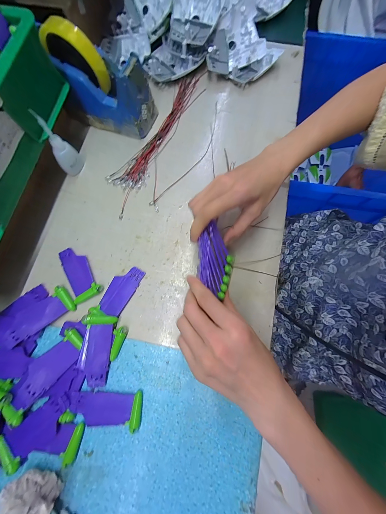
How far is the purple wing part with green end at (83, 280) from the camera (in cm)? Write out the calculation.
Edge pixels: (64, 249), (90, 298)
True size ≈ 8.4 cm
Size in the image = √((90 − 64)² + (298 − 249)²) = 55 px
Focal length ≈ 190 px
Distance from the camera = focal length × true size / size in the image = 190 × 8.4 / 55 = 29.0 cm
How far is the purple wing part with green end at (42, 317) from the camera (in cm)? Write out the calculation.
Edge pixels: (0, 338), (71, 296)
True size ≈ 11.6 cm
Size in the image = √((71 − 0)² + (338 − 296)²) = 82 px
Distance from the camera = focal length × true size / size in the image = 190 × 11.6 / 82 = 26.9 cm
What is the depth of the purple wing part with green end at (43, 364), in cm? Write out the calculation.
Edge pixels: (80, 334), (12, 405)
True size ≈ 12.9 cm
Size in the image = √((80 − 12)² + (405 − 334)²) = 98 px
Distance from the camera = focal length × true size / size in the image = 190 × 12.9 / 98 = 25.0 cm
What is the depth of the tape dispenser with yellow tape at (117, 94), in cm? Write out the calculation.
Edge pixels: (61, 16), (135, 138)
True size ≈ 23.5 cm
Size in the image = √((135 − 61)² + (138 − 16)²) = 143 px
Distance from the camera = focal length × true size / size in the image = 190 × 23.5 / 143 = 31.2 cm
